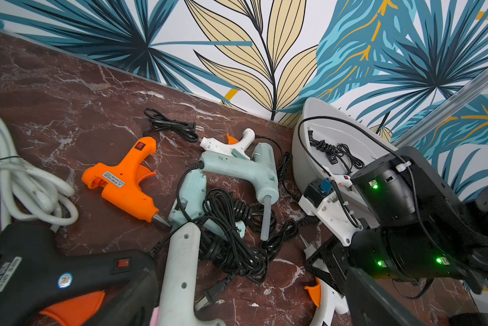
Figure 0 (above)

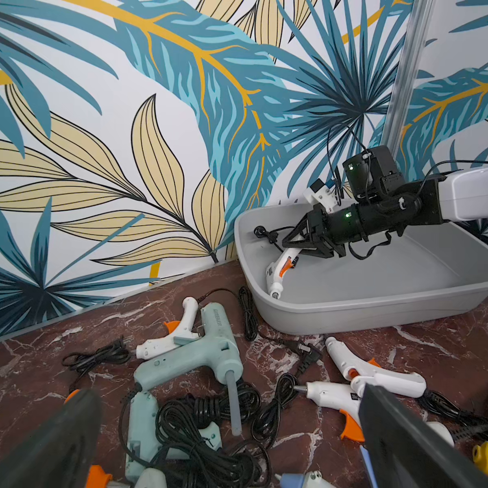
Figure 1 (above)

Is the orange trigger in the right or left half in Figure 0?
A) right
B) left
B
